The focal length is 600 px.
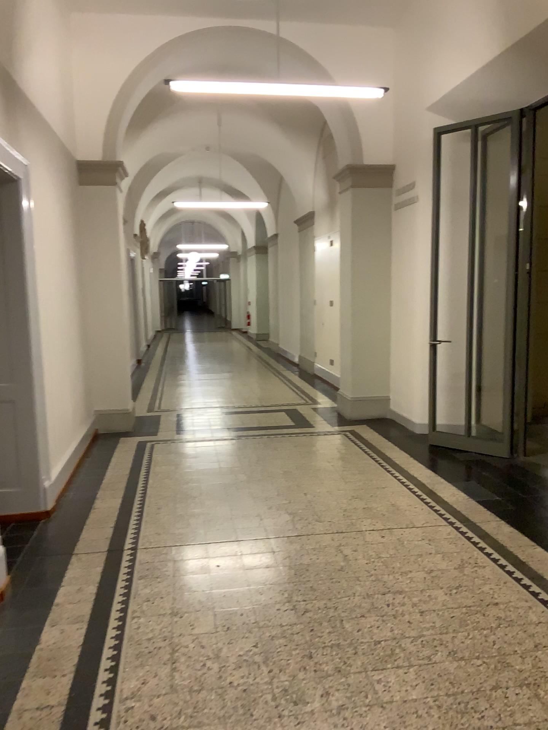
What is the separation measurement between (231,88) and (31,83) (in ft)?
4.85

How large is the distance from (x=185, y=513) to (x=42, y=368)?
67.3 inches

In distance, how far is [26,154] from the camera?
4.02m

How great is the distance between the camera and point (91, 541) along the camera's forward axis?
3781 mm

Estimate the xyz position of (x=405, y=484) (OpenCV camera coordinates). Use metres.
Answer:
(1.06, 1.02, 4.82)

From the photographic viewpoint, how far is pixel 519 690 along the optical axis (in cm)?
237

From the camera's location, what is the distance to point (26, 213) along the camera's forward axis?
4.05m

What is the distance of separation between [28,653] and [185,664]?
701 millimetres

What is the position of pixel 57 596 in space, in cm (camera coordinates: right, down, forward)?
(-111, 123, 311)

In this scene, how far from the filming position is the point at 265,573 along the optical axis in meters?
3.36

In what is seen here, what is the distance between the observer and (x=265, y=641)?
8.89ft

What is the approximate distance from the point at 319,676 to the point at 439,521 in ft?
6.00

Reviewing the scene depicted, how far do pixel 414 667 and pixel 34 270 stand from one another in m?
3.43

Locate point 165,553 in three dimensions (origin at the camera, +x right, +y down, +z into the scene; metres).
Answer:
(-0.65, 1.18, 3.64)

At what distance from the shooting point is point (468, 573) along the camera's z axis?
3.31 metres

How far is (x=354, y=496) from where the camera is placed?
4.59m

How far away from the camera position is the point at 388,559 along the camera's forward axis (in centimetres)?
351
